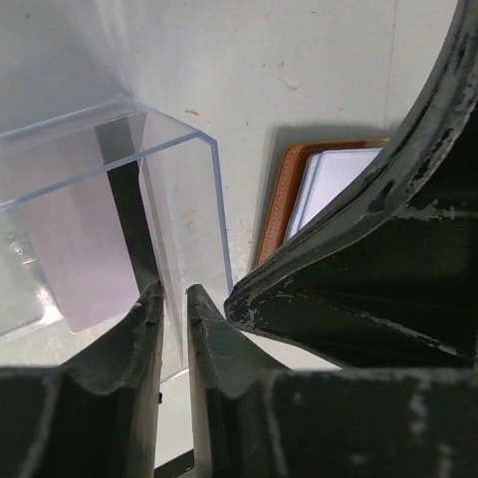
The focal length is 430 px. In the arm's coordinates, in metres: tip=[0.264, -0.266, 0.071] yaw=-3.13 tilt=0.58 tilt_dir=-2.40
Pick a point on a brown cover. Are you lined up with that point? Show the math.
Brown cover: pixel (292, 168)
Spot straight below the gripper: (119, 227)
Gap right in the image: about 0.093 m
Gap up in the image: about 0.015 m
Image right, in the arm's axes = (cos(yaw), sin(yaw)) = (cos(-3.13), sin(-3.13)) = (-1.000, -0.012)
Image up, in the arm's axes = (-sin(yaw), cos(yaw)) = (0.012, -1.000)
Move = gap right * image right + gap up * image up = 0.093 * (-1.000, -0.012) + 0.015 * (0.012, -1.000) = (-0.093, -0.016) m
Goal = tip + move = (0.264, -0.266) + (-0.093, -0.016) = (0.171, -0.282) m
Length of the move = sqrt((-0.093)^2 + (-0.016)^2) = 0.094 m
Lined up (within 0.02 m)? 0.094 >= 0.02, so no
